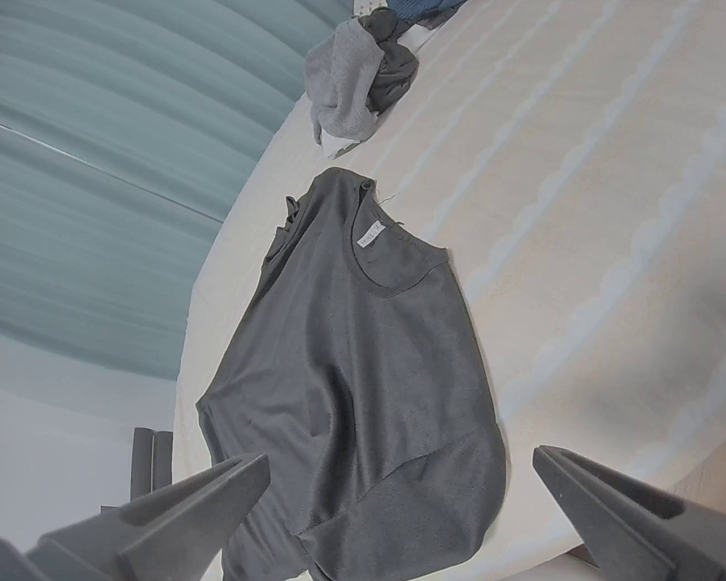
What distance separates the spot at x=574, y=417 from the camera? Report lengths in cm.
I'd estimate 11.8 centimetres.
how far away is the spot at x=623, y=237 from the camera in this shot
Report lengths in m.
Somewhere near 0.124 metres.
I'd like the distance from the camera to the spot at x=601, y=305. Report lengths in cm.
Close to 12.5 centimetres.
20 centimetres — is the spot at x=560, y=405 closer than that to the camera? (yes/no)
Yes
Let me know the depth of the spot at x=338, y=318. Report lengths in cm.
The camera is 29.9 centimetres from the spot at x=338, y=318.
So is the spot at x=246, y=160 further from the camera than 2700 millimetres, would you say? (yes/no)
No
